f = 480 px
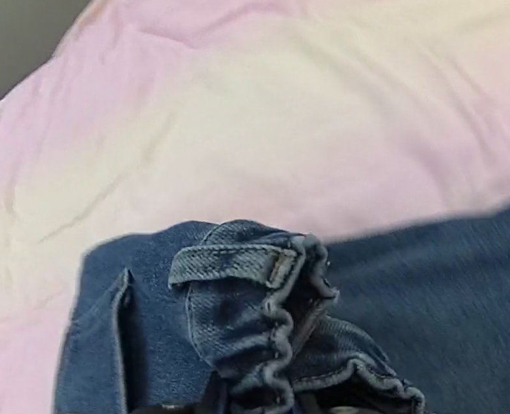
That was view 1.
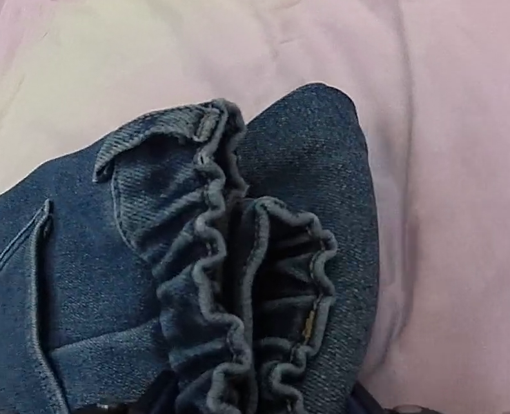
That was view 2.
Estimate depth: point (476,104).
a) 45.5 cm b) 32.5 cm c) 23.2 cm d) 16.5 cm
d) 16.5 cm
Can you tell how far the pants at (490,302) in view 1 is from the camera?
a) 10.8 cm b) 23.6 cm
b) 23.6 cm
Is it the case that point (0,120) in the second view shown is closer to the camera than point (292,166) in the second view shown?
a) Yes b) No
b) No
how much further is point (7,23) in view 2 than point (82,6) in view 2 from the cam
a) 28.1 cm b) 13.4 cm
b) 13.4 cm
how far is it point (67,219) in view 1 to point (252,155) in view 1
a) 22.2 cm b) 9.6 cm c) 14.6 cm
a) 22.2 cm
